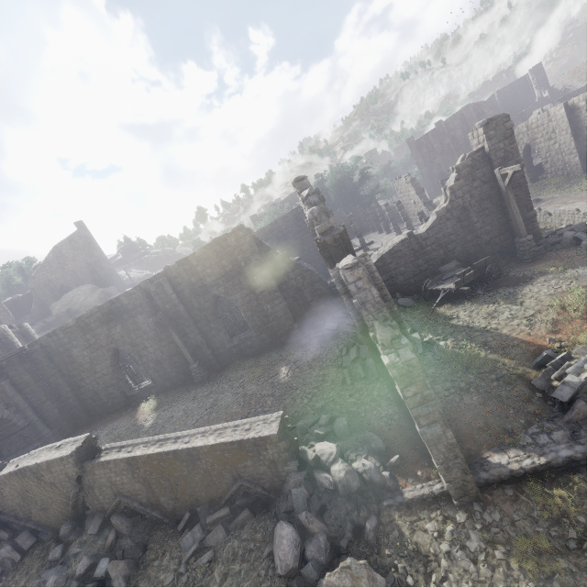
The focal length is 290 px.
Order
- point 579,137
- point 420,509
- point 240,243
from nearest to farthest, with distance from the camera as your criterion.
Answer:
point 420,509 < point 240,243 < point 579,137

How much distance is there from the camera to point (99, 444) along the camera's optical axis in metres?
15.2

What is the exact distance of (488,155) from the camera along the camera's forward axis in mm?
15062

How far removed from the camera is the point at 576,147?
77.3 ft

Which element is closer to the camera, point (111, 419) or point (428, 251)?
point (428, 251)

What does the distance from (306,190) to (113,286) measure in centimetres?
4601

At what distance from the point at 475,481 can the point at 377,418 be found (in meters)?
3.04

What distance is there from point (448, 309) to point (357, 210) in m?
33.6

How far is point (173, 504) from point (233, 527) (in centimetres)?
205

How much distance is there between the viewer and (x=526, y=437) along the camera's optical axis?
7082 mm

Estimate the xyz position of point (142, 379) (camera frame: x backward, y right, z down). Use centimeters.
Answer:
(-2372, -1219, 693)

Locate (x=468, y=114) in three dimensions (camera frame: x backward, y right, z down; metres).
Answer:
(-48.03, 28.59, -29.34)

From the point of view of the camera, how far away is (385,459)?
8102 mm

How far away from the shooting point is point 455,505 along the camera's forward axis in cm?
663

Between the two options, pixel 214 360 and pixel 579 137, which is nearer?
pixel 214 360

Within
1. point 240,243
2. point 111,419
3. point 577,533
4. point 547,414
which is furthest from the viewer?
point 111,419

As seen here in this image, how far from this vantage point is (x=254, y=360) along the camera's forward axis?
16.8 m

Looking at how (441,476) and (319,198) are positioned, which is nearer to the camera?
(441,476)

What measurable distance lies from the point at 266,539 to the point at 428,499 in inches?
168

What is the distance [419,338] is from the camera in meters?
11.5

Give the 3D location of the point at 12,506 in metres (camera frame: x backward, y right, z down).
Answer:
(-9.98, -9.56, 7.25)

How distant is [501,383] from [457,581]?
4.96m

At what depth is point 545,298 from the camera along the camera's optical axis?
1084cm
